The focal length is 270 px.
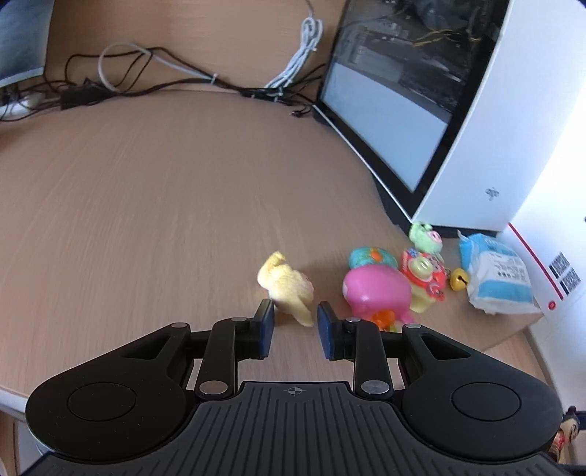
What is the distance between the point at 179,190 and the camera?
25.0 centimetres

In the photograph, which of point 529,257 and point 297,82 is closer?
point 529,257

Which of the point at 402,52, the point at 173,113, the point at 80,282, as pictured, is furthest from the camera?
the point at 173,113

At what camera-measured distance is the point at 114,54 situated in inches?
14.06

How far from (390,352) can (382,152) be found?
0.285 m

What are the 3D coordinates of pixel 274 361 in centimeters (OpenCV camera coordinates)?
(-1.3, 7.3, 15.2)

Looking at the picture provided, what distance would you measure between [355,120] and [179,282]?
345 mm

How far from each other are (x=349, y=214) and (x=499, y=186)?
0.192 metres

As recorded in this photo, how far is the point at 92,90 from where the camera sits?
0.366m

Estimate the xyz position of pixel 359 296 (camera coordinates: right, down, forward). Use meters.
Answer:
(0.042, 0.037, 0.174)

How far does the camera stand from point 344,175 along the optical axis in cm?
35.1

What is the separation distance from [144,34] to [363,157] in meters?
0.494

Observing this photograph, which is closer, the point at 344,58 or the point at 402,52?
the point at 402,52

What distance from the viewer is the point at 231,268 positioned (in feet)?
0.655

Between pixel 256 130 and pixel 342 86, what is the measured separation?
178mm

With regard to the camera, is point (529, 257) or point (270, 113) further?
point (270, 113)

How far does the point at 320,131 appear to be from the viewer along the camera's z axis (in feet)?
1.490

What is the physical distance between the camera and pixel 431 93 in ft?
0.738

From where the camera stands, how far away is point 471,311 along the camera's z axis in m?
0.220

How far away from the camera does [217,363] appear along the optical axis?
0.228 feet

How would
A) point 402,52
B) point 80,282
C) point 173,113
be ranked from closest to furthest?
point 80,282 < point 402,52 < point 173,113

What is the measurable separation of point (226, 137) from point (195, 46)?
0.273m

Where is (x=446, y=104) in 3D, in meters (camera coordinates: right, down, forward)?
(0.142, -0.130, 0.206)
